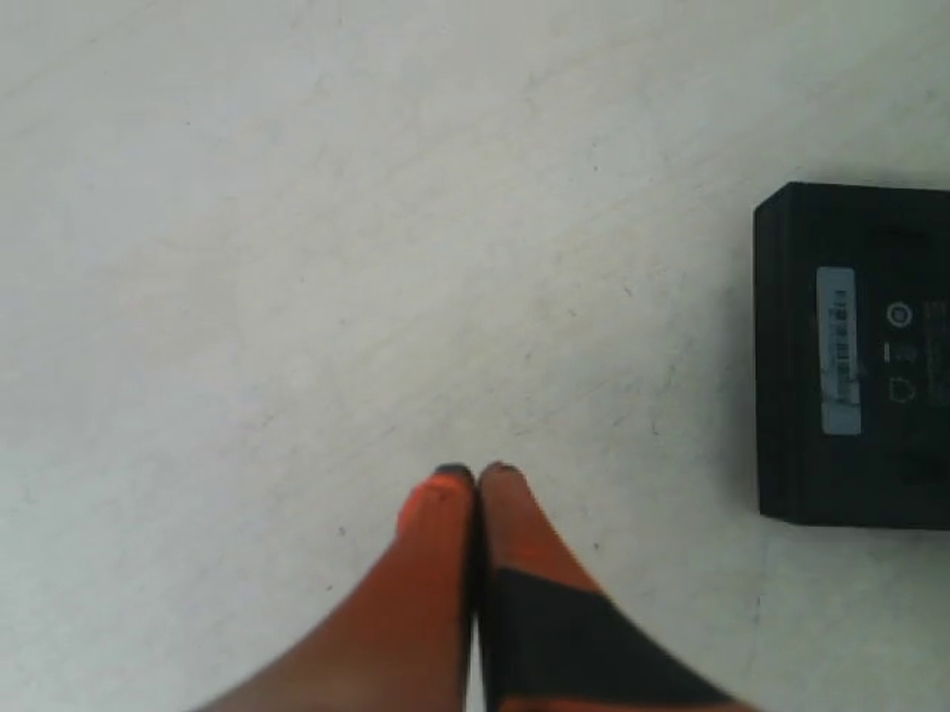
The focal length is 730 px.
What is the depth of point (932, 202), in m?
0.18
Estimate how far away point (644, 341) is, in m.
0.19
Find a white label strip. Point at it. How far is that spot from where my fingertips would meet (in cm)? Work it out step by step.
Where the fingertips would meet: pixel (482, 518), depth: about 12.0 cm
White label strip: pixel (836, 281), depth: about 17.2 cm
Forward = object depth - fingertip depth = 17.2 - 12.0 = 5.2 cm
Right of the fingertips: about 8.3 cm
Down from the fingertips: about -4.2 cm
Total distance = sqrt(forward^2 + right^2 + down^2) = sqrt(5.2^2 + 8.3^2 + (-4.2)^2) = 10.7 cm
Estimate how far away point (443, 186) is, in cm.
19.8
